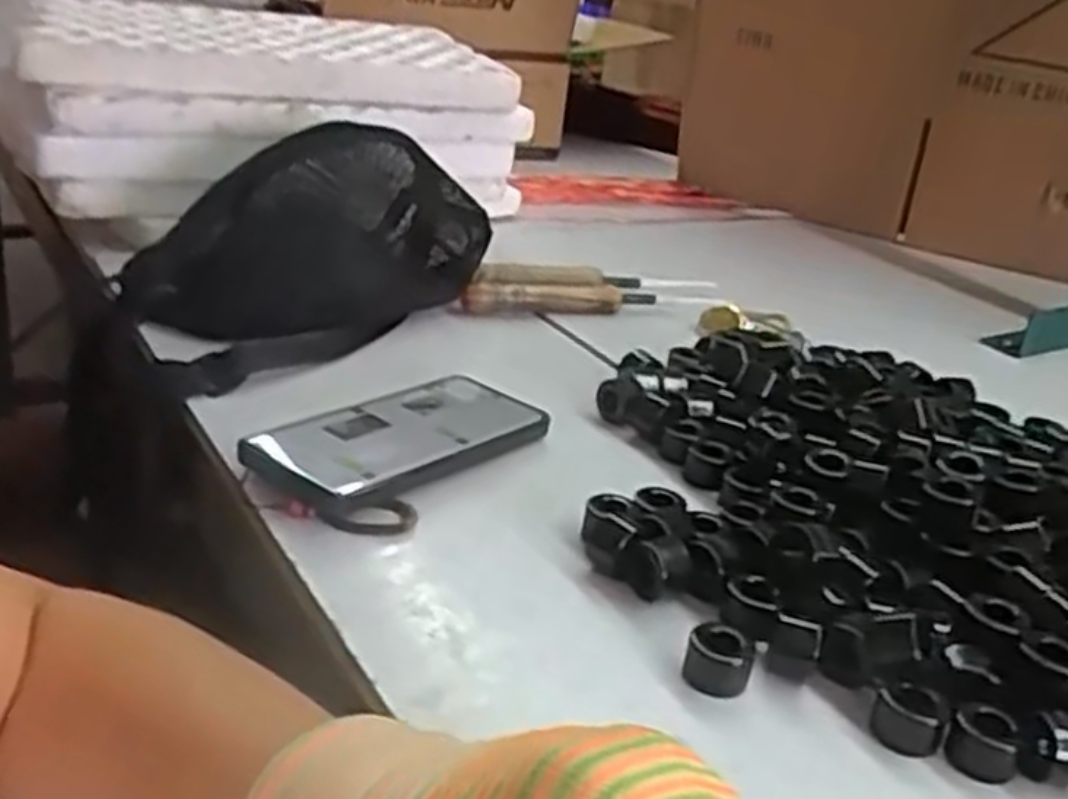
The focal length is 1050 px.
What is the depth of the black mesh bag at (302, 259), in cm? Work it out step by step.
Opposite edges: (160, 364), (476, 201)
Actual size across the view ≈ 24.6 cm
Apparent size = √((476 - 160)² + (364 - 201)²) = 356 px
Distance = focal length · actual size / apparent size = 1050 · 24.6 / 356 = 72.6 cm
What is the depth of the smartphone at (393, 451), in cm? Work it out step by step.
Opposite edges: (269, 485), (533, 406)
Actual size across the view ≈ 14.8 cm
Apparent size = √((533 - 269)² + (485 - 406)²) = 276 px
Distance = focal length · actual size / apparent size = 1050 · 14.8 / 276 = 56.3 cm
